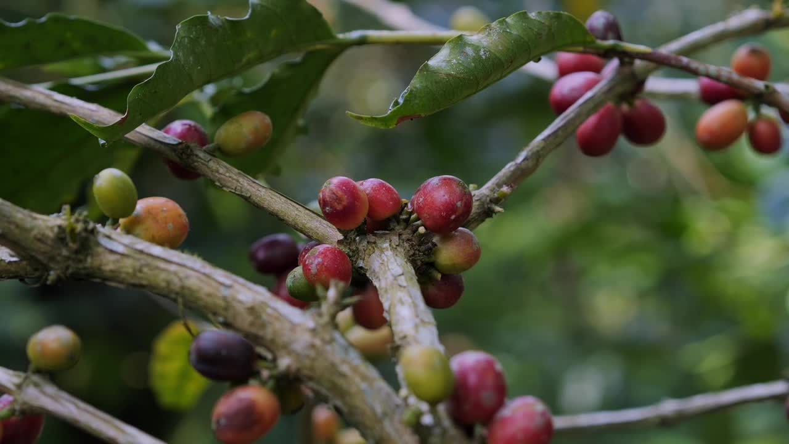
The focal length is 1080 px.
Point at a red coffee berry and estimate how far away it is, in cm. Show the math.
Position in the image: (476, 387)
Opposite edges: (473, 423), (478, 351)
Size in pixels = √((478 - 473)² + (423 - 351)²) = 72 px
Physical size ≈ 1.4 cm
Depth = focal length × physical size / size in pixels = 1080 × 1.4 / 72 = 21.0 cm
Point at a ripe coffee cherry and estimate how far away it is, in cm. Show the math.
Position in the image: (158, 222)
Opposite edges: (121, 219), (188, 227)
Size in pixels = √((188 - 121)² + (227 - 219)²) = 67 px
Physical size ≈ 1.5 cm
Depth = focal length × physical size / size in pixels = 1080 × 1.5 / 67 = 24.2 cm
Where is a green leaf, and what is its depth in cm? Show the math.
Position in the image: (481, 63)
Opposite edges: (362, 123), (575, 18)
Size in pixels = √((575 - 362)² + (123 - 18)²) = 237 px
Physical size ≈ 5.5 cm
Depth = focal length × physical size / size in pixels = 1080 × 5.5 / 237 = 25.1 cm
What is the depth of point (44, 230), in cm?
21.5
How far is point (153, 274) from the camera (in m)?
0.211
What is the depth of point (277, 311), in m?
0.205
